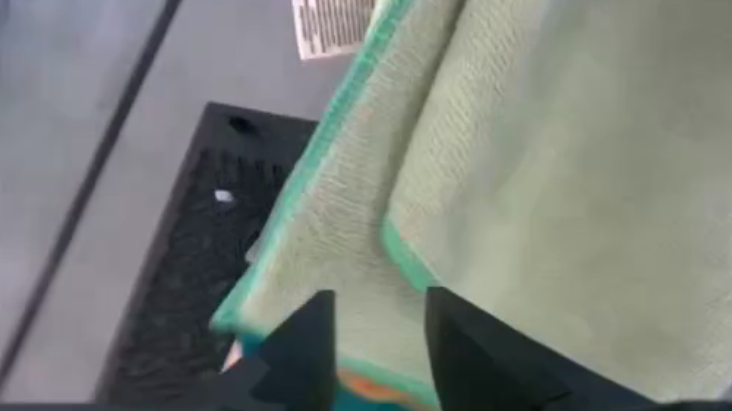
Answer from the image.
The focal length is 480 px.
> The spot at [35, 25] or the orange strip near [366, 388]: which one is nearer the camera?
orange strip near [366, 388]
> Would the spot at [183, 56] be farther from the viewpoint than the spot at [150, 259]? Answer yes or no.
yes
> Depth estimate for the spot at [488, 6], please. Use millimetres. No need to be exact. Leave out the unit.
164
